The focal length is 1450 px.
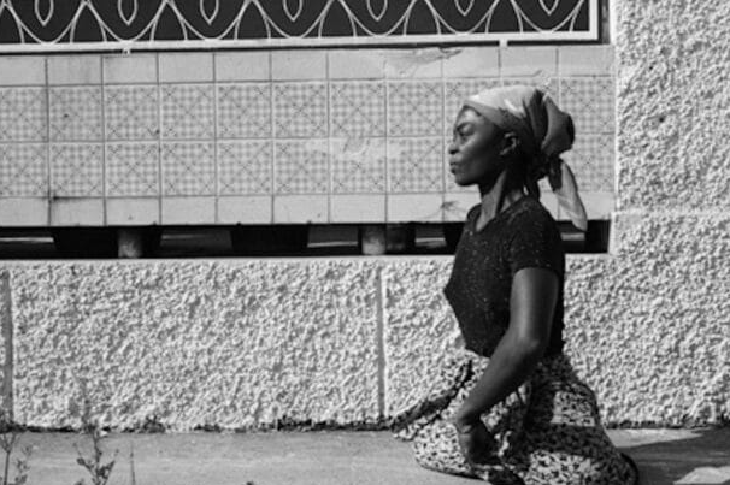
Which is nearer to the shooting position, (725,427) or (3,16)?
(725,427)

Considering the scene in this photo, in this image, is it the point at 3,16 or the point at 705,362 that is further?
the point at 3,16

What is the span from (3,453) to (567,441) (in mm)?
2231

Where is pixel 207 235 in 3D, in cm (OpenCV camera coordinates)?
(-88, -4, 814)

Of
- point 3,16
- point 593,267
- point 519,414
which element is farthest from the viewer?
point 3,16

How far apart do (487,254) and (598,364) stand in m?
1.30

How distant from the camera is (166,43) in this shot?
601 centimetres

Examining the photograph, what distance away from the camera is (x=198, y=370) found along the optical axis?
5898 millimetres

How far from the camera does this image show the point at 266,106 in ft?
19.7

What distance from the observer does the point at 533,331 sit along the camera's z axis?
4480mm

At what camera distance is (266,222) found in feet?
19.8

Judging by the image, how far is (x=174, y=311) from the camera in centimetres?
588

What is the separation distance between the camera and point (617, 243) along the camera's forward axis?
5.80m

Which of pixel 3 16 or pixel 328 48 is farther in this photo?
pixel 3 16

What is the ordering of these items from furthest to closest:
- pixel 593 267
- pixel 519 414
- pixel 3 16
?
pixel 3 16
pixel 593 267
pixel 519 414

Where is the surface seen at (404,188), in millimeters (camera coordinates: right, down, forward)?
(161, -224, 5968)

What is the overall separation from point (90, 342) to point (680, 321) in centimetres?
238

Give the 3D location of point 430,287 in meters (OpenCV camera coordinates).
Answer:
(0.26, 0.18, 5.81)

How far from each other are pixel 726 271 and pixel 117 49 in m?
2.65

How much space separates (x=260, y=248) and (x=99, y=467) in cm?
242

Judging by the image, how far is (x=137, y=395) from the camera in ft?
19.4

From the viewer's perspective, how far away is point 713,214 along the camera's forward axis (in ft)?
19.0

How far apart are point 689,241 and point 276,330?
1.70m
